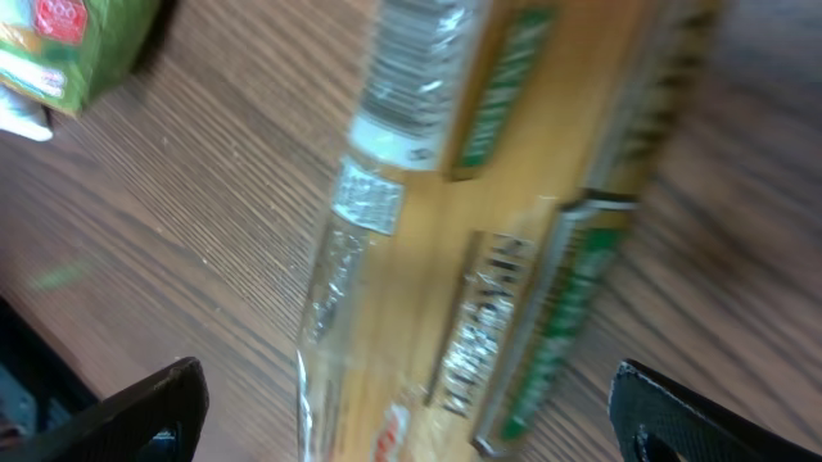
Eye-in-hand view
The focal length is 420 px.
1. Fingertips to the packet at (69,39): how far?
~0.159 m
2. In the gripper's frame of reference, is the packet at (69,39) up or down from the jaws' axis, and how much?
up 0.072 m
